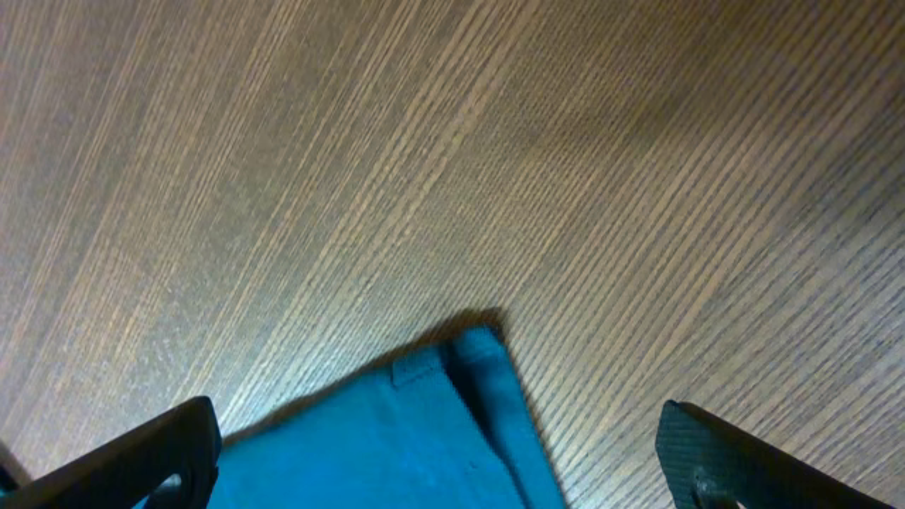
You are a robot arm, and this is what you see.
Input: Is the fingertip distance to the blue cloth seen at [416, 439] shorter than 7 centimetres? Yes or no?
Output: No.
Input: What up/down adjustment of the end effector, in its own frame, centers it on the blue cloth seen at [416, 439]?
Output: Down 7.8 centimetres.
